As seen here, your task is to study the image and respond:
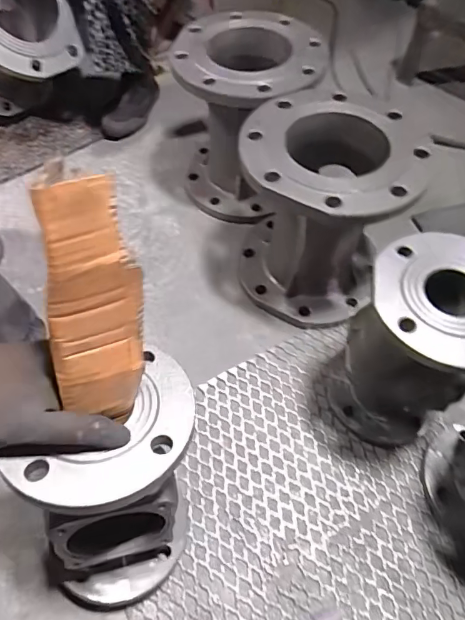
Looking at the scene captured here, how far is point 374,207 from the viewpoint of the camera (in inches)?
22.07

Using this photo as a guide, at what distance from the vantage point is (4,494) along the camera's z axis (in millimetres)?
667

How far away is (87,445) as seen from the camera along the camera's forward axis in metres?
0.364

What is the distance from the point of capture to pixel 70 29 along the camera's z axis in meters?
0.952

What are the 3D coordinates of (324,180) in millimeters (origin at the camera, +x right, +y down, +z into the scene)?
(123, -174, 587)

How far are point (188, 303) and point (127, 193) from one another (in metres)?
0.355

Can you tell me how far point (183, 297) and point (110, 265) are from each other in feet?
1.698

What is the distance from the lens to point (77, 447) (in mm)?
370

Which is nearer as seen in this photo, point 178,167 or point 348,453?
point 348,453

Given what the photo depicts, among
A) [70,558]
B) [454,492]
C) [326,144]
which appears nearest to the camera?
[70,558]

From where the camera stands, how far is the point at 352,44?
135.2 centimetres

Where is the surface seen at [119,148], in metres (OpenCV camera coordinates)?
(-0.283, -0.406, 1.098)

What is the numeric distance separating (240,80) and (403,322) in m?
0.498

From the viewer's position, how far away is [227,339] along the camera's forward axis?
0.790m

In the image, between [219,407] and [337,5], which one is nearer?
[219,407]

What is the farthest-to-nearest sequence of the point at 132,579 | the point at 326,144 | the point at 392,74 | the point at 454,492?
the point at 392,74 → the point at 326,144 → the point at 454,492 → the point at 132,579

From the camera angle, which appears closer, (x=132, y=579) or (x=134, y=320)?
(x=134, y=320)

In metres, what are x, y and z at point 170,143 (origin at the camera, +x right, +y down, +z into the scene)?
(-0.160, -0.434, 1.138)

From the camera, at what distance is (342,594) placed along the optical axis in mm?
589

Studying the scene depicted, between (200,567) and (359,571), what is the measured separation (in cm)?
21.9

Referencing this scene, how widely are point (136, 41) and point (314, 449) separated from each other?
0.967 meters

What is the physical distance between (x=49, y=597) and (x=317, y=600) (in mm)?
367

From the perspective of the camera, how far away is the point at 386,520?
2.088 ft
